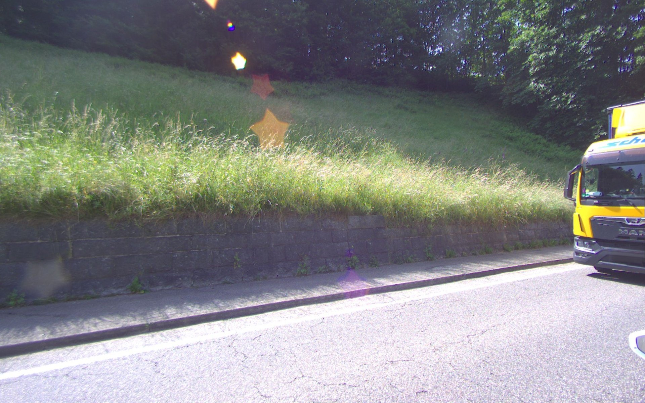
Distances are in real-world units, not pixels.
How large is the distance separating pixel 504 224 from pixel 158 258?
999 cm

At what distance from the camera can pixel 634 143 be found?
704 centimetres

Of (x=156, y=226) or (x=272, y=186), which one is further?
(x=272, y=186)

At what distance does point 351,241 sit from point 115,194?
470 centimetres

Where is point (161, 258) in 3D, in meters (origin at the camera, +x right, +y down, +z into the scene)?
(-2.76, 0.89, 5.58)

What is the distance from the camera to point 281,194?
7187mm

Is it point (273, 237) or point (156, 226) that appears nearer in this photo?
point (156, 226)

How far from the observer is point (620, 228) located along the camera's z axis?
697 centimetres

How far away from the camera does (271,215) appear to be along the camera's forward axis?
6805mm

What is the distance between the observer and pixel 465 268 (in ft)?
24.0

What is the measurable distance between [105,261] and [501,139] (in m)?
32.9

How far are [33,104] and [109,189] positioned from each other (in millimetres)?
6921

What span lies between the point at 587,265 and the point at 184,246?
9.31 metres

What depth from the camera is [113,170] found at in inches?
221

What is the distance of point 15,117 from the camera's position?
7688 mm

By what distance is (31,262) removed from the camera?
15.5ft

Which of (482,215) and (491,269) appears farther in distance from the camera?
(482,215)

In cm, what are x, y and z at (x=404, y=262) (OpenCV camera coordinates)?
(192, 136, 803)

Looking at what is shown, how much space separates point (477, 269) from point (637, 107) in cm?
565

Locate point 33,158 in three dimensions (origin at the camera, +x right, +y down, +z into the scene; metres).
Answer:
(-4.69, -0.70, 5.31)

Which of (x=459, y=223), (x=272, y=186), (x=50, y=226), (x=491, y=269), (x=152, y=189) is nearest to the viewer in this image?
(x=50, y=226)

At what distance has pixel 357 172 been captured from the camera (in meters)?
8.80

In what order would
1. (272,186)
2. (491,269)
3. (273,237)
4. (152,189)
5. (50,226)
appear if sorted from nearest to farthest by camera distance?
(50,226)
(152,189)
(273,237)
(272,186)
(491,269)
